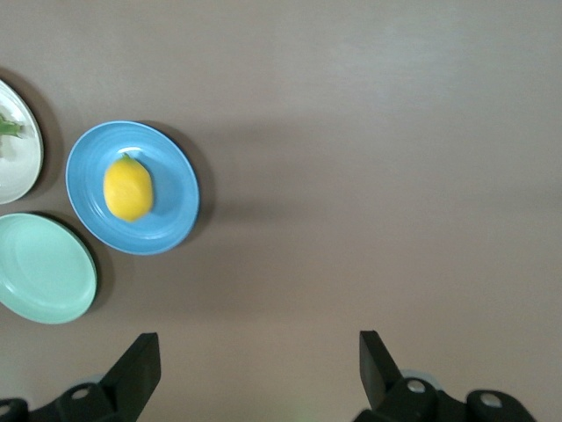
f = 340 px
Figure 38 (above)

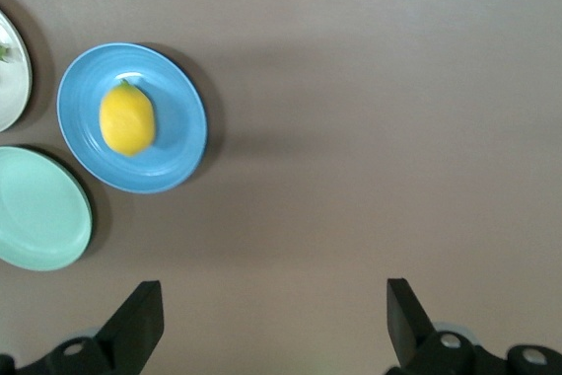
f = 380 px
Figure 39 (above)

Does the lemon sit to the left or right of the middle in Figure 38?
Left.
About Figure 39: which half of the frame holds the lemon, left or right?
Left.
